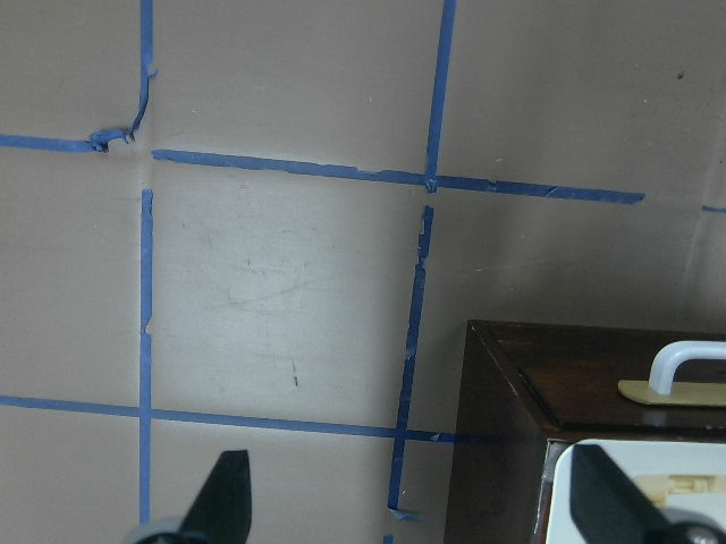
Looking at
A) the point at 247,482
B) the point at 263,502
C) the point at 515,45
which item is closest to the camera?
the point at 247,482

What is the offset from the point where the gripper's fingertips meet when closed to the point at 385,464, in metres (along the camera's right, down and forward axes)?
(0.005, 0.125, 0.338)

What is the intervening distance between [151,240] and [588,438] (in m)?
0.367

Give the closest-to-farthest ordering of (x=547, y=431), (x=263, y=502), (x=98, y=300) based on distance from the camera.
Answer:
(x=547, y=431) < (x=98, y=300) < (x=263, y=502)

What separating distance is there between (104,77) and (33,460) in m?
0.359

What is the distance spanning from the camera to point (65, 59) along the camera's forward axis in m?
0.418

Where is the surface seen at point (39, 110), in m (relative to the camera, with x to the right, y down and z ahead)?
(-0.268, -0.131, 0.426)

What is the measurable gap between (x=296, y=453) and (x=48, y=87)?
38.1 centimetres

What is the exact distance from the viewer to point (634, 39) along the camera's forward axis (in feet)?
1.380

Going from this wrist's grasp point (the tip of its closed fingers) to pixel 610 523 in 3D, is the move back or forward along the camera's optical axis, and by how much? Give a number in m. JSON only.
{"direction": "back", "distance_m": 0.039}

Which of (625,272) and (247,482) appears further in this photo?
(625,272)

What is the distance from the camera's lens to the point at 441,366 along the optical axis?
47.8 centimetres

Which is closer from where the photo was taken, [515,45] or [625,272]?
[515,45]

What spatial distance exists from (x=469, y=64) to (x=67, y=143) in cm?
33.5

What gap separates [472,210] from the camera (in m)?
0.448

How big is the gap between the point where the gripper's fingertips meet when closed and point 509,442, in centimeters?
20.6

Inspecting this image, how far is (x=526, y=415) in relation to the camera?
315 mm

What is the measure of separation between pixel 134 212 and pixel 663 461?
0.422m

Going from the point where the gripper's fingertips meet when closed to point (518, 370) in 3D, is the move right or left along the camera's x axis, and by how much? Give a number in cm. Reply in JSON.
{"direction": "right", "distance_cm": 9.3}

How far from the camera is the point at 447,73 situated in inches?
16.68

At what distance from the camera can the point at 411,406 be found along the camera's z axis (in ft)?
1.595

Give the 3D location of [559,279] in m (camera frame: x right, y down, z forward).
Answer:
(0.170, 0.007, 0.464)

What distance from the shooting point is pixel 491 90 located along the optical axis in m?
0.427

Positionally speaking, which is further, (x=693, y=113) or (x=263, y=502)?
(x=263, y=502)

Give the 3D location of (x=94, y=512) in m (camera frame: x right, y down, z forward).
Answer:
(-0.264, 0.234, 0.505)

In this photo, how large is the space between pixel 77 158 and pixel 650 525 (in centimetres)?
46.7

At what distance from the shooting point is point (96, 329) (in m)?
0.467
